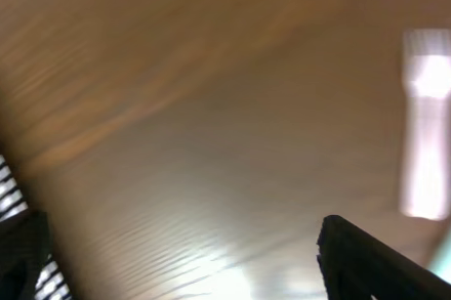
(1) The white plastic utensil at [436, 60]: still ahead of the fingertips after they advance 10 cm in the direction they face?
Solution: Yes.
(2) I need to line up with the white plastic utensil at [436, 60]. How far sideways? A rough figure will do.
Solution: Right by 21 cm.
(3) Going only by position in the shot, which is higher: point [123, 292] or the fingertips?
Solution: The fingertips.
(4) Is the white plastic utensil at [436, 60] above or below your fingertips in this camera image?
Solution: Above.
